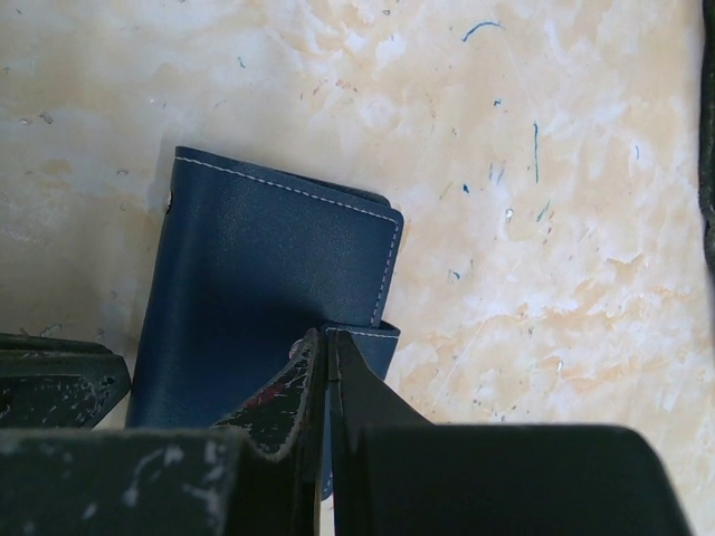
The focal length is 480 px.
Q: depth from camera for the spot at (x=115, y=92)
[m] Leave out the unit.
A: 0.130
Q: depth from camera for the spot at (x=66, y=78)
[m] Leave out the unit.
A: 0.124
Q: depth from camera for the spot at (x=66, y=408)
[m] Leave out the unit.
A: 0.117
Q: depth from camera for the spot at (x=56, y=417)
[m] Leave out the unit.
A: 0.116
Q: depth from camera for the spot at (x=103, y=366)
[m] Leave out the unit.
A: 0.125
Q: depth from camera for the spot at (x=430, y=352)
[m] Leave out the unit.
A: 0.197
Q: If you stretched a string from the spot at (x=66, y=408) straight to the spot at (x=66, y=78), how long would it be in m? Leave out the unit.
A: 0.085
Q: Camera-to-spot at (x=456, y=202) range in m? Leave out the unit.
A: 0.190
